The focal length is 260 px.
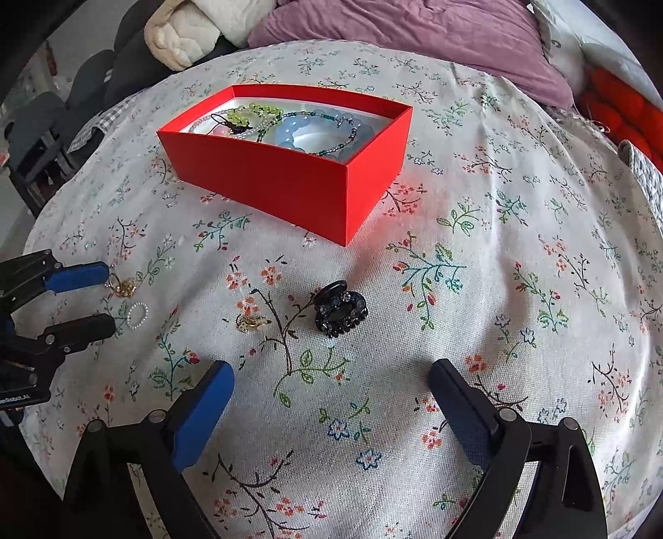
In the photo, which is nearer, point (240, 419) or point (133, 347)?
point (240, 419)

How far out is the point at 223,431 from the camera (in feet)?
0.305

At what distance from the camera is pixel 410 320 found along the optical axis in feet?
0.387

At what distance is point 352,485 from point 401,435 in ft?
0.098

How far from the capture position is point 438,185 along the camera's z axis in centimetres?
16.4

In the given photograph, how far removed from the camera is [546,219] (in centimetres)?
14.8

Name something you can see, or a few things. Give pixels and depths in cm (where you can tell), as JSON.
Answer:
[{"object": "black hair clip", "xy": [340, 309], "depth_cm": 10.7}, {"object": "gold earring", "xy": [124, 285], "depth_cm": 14.0}, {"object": "red box", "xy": [269, 182], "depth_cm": 13.0}, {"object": "small pearl ring", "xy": [137, 314]}]

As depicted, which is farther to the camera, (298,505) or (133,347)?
(133,347)

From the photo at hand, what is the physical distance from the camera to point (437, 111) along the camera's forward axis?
0.212 m

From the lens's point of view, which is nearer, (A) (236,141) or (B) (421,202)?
(A) (236,141)

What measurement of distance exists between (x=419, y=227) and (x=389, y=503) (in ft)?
0.477

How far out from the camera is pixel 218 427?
94 mm

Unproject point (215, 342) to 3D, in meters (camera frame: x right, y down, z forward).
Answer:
(-0.058, 0.025, 0.117)

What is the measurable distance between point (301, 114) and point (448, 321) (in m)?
0.160

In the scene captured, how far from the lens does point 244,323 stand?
122 mm

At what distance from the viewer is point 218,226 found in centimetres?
15.1

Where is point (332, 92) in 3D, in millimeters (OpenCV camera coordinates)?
(0, -147, 147)

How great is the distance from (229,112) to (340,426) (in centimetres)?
24.2
